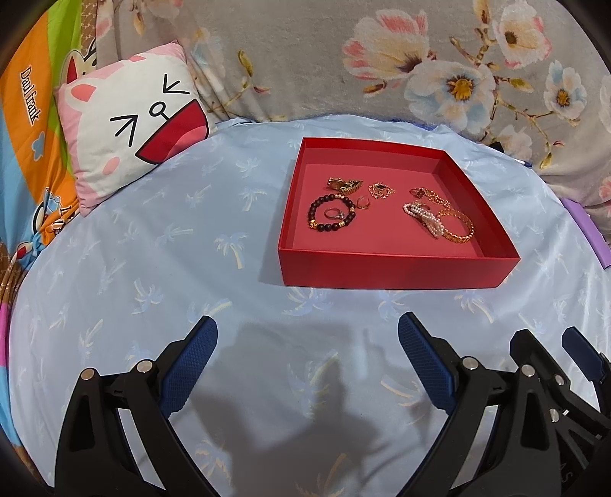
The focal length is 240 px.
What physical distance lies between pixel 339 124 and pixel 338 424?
0.50 m

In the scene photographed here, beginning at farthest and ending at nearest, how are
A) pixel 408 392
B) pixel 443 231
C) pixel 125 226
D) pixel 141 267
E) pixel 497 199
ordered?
1. pixel 497 199
2. pixel 125 226
3. pixel 443 231
4. pixel 141 267
5. pixel 408 392

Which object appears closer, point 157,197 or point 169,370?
point 169,370

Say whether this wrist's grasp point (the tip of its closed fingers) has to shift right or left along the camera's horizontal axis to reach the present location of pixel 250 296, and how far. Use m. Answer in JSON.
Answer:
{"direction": "left", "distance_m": 0.050}

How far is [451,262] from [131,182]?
0.56 m

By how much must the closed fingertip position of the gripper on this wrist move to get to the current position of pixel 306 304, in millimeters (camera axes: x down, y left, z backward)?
(14, -1, -71)

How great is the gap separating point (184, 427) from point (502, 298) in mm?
329

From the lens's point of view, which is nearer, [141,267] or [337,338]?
[337,338]

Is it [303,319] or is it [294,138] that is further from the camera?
[294,138]

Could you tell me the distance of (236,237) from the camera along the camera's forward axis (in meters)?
0.26

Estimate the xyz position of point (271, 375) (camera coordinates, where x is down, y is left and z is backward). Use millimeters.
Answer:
(96, 26, -158)

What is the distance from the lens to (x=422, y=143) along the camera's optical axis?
0.38 metres

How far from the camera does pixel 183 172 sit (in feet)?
1.24

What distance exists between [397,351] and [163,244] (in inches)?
10.98

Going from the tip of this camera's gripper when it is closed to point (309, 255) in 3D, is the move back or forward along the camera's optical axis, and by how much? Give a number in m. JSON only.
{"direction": "forward", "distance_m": 0.050}

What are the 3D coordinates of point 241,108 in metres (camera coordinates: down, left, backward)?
(-0.355, 0.163, -0.504)

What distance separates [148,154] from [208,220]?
260 millimetres

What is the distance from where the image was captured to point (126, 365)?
0.15m

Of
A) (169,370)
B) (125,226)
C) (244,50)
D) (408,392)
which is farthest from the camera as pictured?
(244,50)

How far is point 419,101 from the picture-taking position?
1.332 ft

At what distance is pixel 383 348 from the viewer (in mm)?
171

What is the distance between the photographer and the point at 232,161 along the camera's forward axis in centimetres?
38.0

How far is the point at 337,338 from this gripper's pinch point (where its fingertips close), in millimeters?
66

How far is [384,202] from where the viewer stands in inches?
11.81

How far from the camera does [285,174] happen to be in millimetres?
348

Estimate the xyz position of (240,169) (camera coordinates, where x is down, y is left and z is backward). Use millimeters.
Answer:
(-129, 108, -363)

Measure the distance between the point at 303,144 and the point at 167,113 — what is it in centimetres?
31.0
